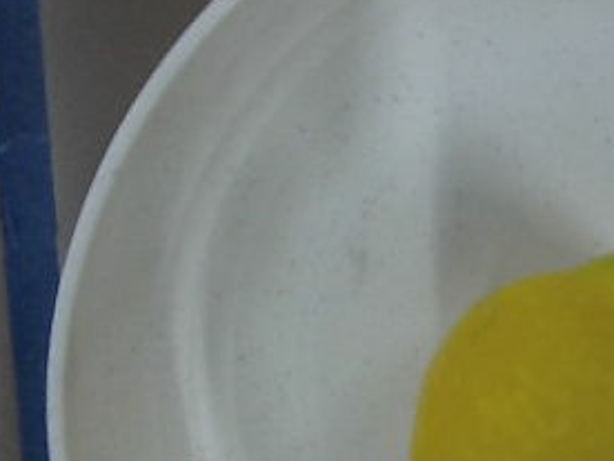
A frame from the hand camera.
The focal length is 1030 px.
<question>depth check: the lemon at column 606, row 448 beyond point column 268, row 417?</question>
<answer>no</answer>
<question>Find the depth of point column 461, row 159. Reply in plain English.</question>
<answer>Looking through the camera, point column 461, row 159 is about 19.2 centimetres away.</answer>
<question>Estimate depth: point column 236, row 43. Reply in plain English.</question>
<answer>The distance between the lens and point column 236, row 43 is 17.5 centimetres.</answer>
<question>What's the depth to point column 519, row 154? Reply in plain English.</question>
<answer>Along the camera's viewing axis, point column 519, row 154 is 19.1 centimetres out.</answer>
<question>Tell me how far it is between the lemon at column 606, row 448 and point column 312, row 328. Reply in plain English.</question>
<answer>The segment joining the lemon at column 606, row 448 and point column 312, row 328 has a length of 5.9 centimetres.</answer>
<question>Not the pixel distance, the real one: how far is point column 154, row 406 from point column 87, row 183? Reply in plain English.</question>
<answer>The straight-line distance between point column 154, row 406 and point column 87, row 183 is 4.3 centimetres.</answer>
